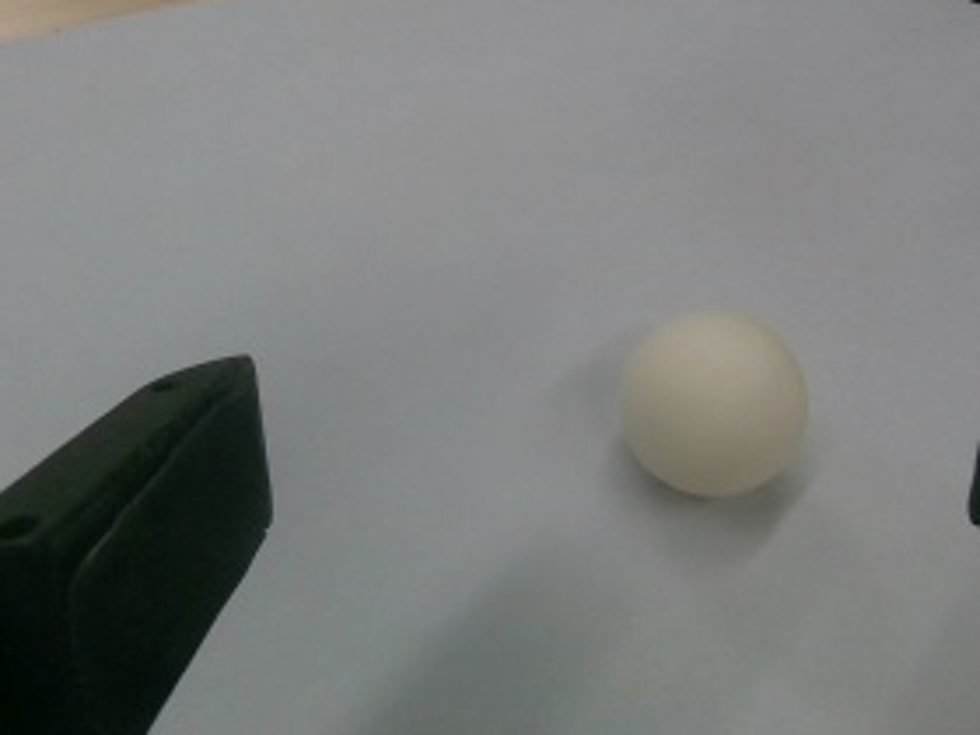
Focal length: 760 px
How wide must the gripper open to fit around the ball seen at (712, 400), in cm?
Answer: The ball seen at (712, 400): about 3.8 centimetres.
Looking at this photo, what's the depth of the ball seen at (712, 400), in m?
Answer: That's 0.148 metres.
